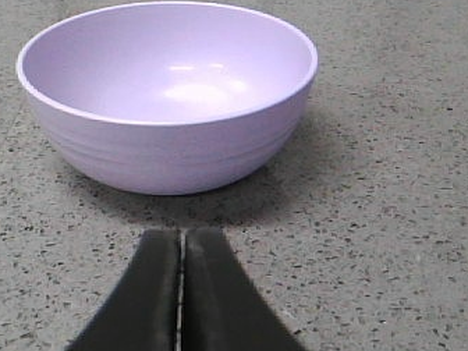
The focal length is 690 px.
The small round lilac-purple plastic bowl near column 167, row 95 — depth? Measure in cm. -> 37 centimetres
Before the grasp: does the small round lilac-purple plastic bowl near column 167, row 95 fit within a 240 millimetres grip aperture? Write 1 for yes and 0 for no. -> 1
